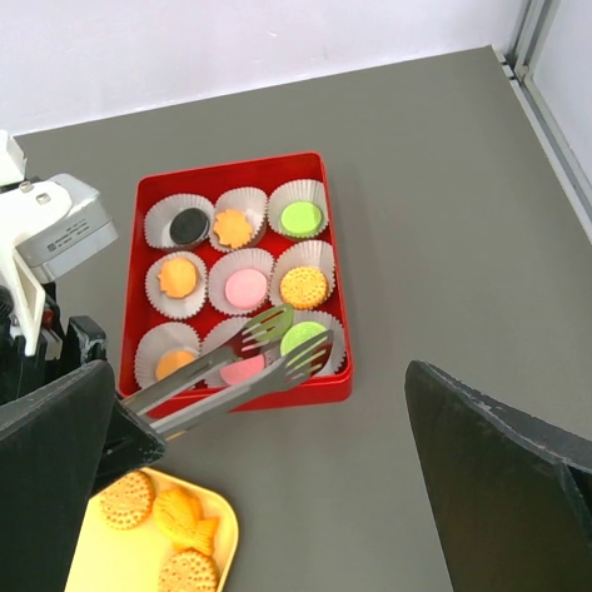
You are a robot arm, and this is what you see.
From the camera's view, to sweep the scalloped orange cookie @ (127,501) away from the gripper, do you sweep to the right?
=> no
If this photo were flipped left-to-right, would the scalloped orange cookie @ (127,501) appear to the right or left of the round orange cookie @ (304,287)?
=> right
